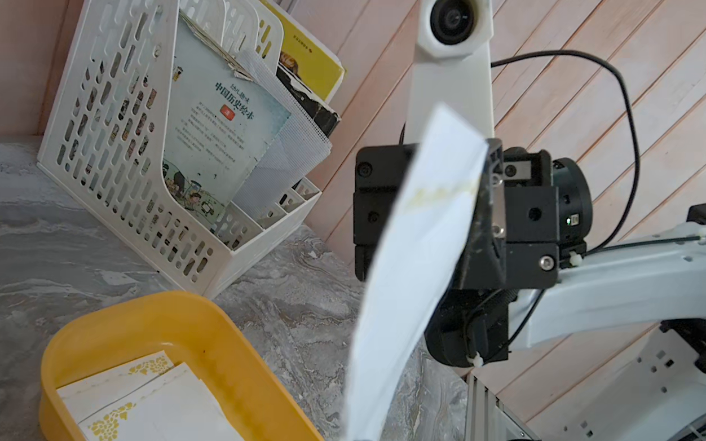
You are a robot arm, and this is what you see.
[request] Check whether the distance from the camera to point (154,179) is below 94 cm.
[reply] yep
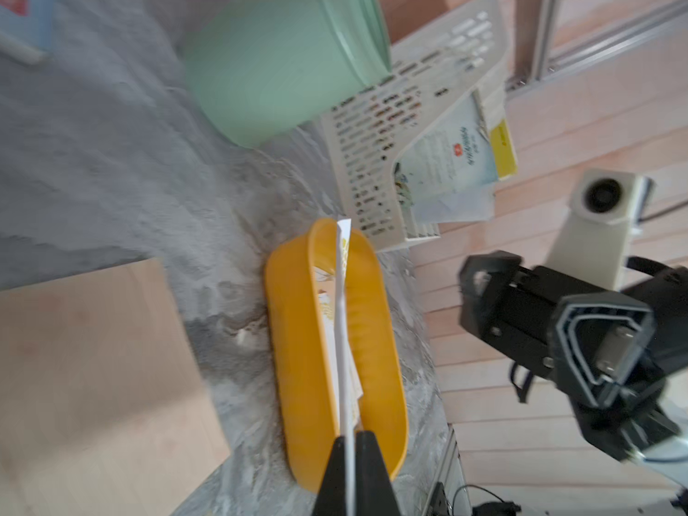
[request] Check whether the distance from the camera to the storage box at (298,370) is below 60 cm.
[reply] yep
